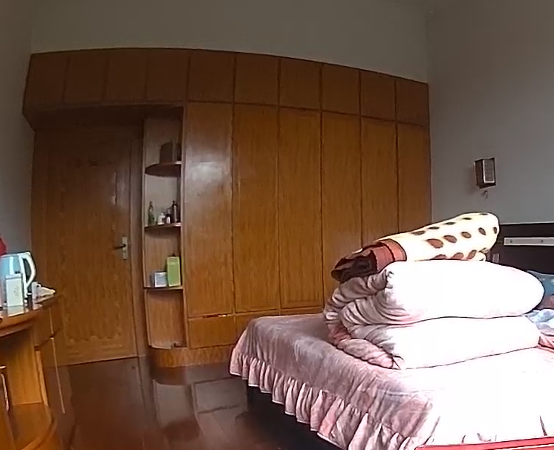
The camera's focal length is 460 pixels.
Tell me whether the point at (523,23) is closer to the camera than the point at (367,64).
yes
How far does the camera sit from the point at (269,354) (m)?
2.1 m
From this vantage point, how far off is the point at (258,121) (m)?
3.7 m
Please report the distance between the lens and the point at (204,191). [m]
3.6 m
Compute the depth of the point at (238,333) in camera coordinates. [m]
3.5 m
